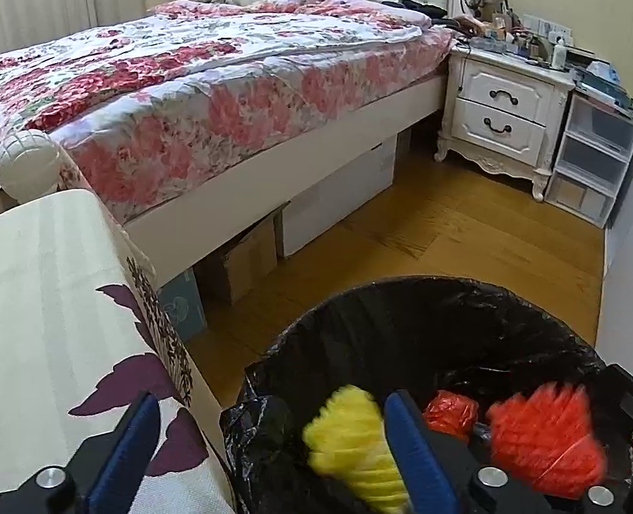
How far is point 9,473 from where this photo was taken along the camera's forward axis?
0.109 meters

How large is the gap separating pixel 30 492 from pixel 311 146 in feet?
3.245

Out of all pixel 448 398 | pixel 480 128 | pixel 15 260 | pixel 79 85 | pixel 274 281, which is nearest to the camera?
pixel 15 260

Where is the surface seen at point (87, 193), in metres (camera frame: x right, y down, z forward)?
(-0.184, -0.056, 0.286)

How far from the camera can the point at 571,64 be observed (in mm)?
1353

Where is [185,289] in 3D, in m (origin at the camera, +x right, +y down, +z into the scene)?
(-0.291, 0.070, 0.861)

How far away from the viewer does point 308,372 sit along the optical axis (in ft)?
0.881

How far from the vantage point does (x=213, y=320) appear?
1.001 metres

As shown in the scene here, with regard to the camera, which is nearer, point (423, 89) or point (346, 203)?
point (346, 203)

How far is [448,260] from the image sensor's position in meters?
1.231

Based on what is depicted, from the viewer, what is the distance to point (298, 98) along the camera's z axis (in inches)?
33.90

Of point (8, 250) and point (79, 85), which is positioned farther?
point (79, 85)

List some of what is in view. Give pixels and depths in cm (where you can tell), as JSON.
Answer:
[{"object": "bed", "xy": [195, 93], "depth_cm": 63.9}, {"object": "red foam net", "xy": [544, 441]}, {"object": "yellow foam net", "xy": [362, 461]}, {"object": "black-lined trash bin", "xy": [435, 298], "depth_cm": 31.3}]

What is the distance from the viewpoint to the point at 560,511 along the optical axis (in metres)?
0.063

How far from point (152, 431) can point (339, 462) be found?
0.176m

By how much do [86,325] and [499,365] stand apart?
0.306m

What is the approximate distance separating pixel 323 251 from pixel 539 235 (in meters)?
0.853

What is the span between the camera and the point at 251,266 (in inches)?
41.21
